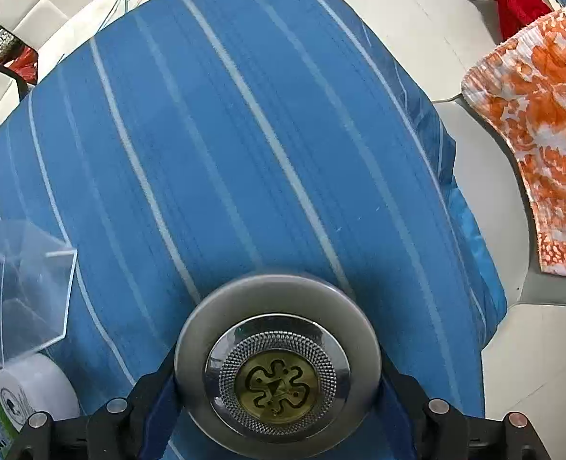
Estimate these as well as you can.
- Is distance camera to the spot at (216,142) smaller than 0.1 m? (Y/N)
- N
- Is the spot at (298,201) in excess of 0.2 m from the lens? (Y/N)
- N
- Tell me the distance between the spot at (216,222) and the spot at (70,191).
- 0.096 m
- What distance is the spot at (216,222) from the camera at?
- 0.132 m
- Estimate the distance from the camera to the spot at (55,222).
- 0.139 m
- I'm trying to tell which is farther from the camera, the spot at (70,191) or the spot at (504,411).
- The spot at (504,411)
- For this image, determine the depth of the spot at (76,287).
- 0.137 m
